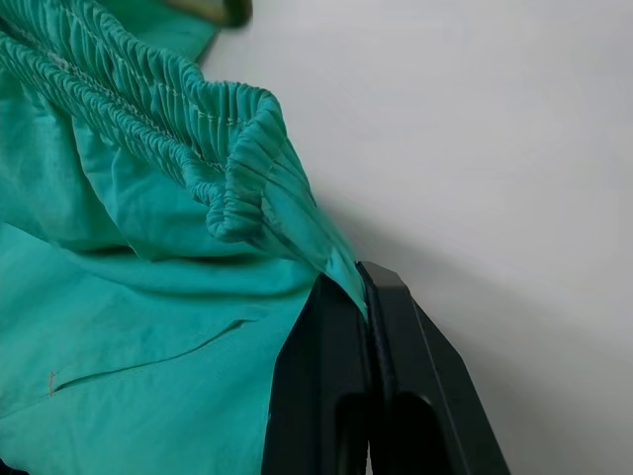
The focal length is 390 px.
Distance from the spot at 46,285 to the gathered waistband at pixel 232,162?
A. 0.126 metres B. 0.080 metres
A.
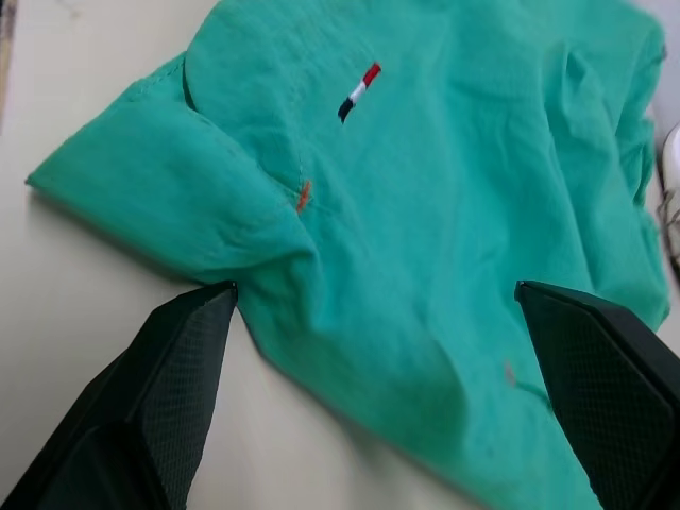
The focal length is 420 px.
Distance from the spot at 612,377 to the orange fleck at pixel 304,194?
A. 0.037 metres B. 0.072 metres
B.
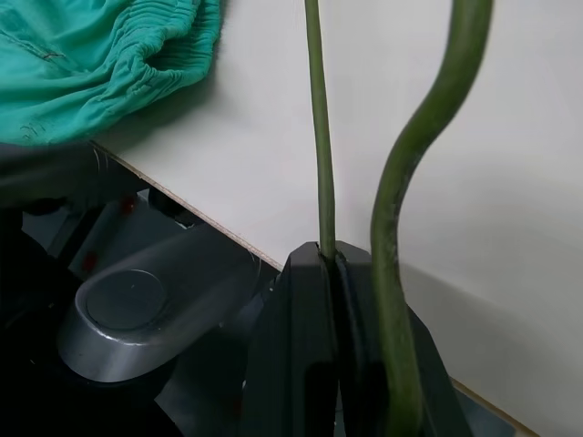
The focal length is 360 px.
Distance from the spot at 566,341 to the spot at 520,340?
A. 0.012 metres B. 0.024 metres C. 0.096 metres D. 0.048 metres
A.
